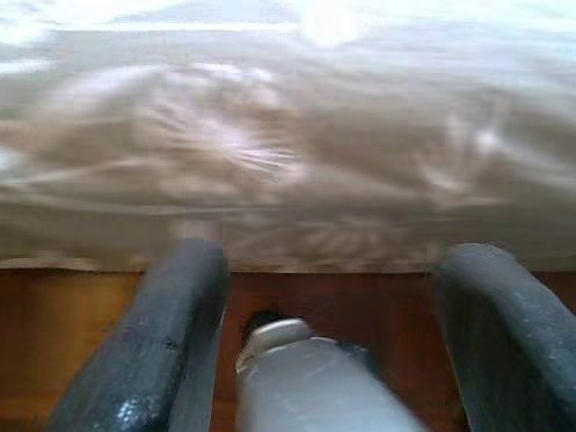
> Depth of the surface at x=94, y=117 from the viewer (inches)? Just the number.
9.8
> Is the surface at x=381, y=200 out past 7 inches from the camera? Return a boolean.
True
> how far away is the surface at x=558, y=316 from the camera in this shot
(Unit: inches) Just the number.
2.6
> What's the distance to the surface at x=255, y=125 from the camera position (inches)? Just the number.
9.9
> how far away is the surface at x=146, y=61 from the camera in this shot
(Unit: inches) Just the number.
9.7
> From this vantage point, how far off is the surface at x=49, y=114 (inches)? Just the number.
9.7
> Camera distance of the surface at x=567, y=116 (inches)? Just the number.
9.8
